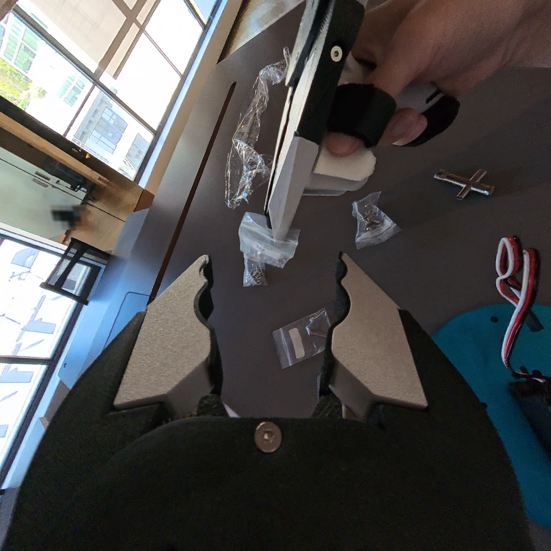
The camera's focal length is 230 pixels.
**camera to the surface at <57, 78> longer than camera to the surface at <220, 382>?
[1] Yes
[2] No**
1

**Which object, the surface at <450, 300> or the surface at <118, 71>, has more distance to the camera?
[1] the surface at <118, 71>
[2] the surface at <450, 300>**
1

**Under 0.84 m from the camera, the surface at <0, 101>?
[1] No
[2] Yes**
1

**Is the surface at <510, 2> or is the surface at <64, 166> the farther one from the camera?
[1] the surface at <64, 166>
[2] the surface at <510, 2>**
1

